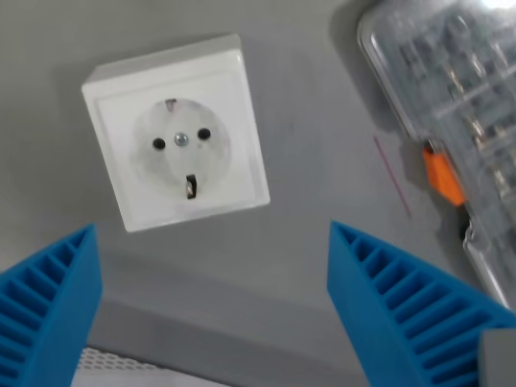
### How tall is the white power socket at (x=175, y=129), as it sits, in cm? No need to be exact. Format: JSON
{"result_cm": 5}

